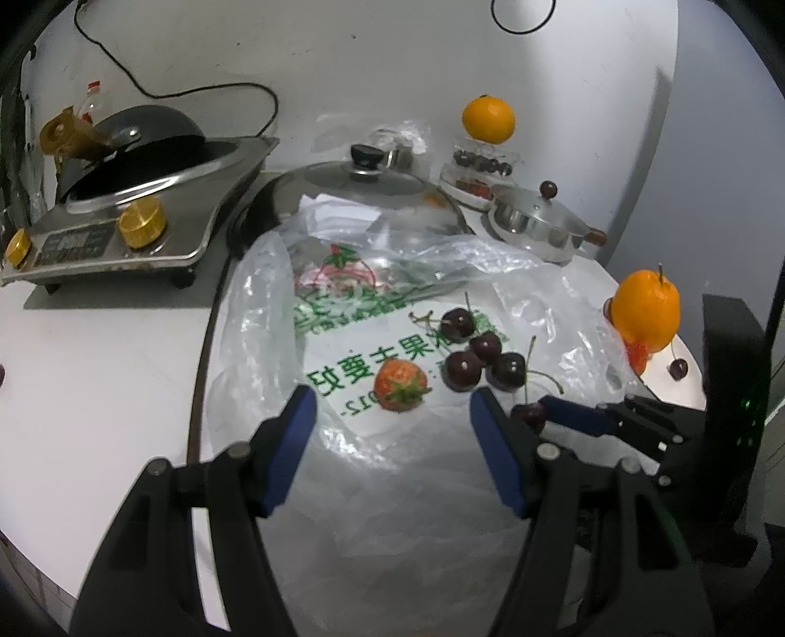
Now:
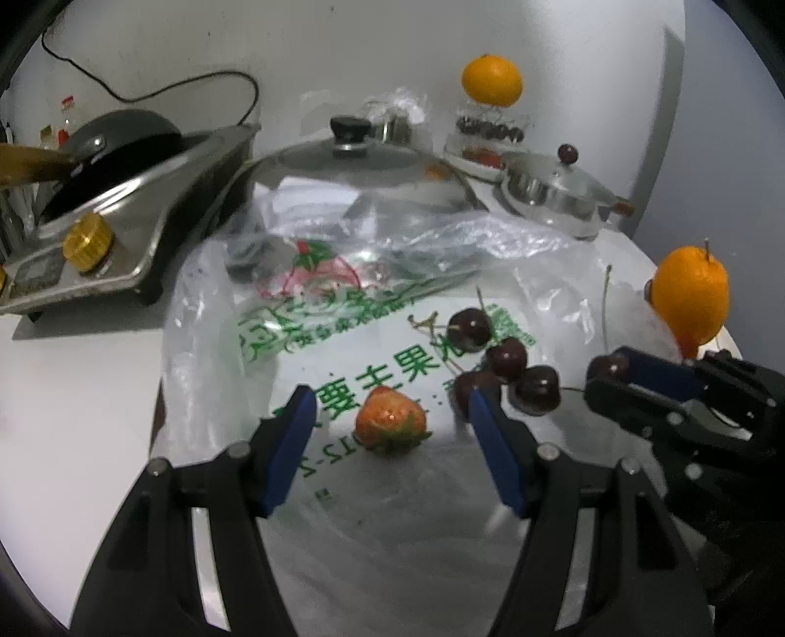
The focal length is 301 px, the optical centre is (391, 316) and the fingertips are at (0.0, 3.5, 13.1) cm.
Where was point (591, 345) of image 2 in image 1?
[553, 344]
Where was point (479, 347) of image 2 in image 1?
[464, 338]
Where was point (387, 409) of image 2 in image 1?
[401, 369]
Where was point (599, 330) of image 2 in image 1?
[560, 333]
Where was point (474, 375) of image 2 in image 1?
[460, 355]
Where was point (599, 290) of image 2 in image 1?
[562, 303]
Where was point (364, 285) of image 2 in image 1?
[378, 284]
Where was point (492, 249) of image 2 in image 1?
[478, 265]
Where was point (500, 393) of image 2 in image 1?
[480, 373]
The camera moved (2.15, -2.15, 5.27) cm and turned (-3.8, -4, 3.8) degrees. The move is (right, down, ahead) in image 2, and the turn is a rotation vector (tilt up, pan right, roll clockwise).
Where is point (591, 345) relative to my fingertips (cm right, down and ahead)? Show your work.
Match in image 1: (553, 344)
Lens distortion: too large to triangulate
Depth ≈ 17.6 cm
Right of the camera ≈ 14.0 cm
Down from the camera ≈ 2.1 cm
Offset = (right, down, depth) − fingertips = (14.0, 2.1, 17.6) − (0.0, 3.5, 13.1) = (14.0, -1.4, 4.5) cm
Between the fingers? no
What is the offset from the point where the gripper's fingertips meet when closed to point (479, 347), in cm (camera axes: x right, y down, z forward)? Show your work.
Match in image 1: (464, 338)
Lens distortion: small
With the camera's turn undone = (464, 338) rotated by (3.8, 4, -3.8) degrees = (487, 313)
Parallax in y = 313 − 347 = -34 px
Pixels from centre = 313 − 316 = -3 px
Depth = (focal length × move down − pixels from centre × move ahead) ÷ parallax = (301 × (-2.15) − (-3) × 5.27) ÷ (-34) = (-647.15 − (-15.81)) ÷ (-34) = -631.34 ÷ (-34) = 18.6 cm
Right of the camera ≈ 5.6 cm
Down from the camera ≈ 2.0 cm
Offset = (right, down, depth) − fingertips = (5.6, 2.0, 18.6) − (0.0, 3.5, 13.1) = (5.6, -1.5, 5.5) cm
Between the fingers? no
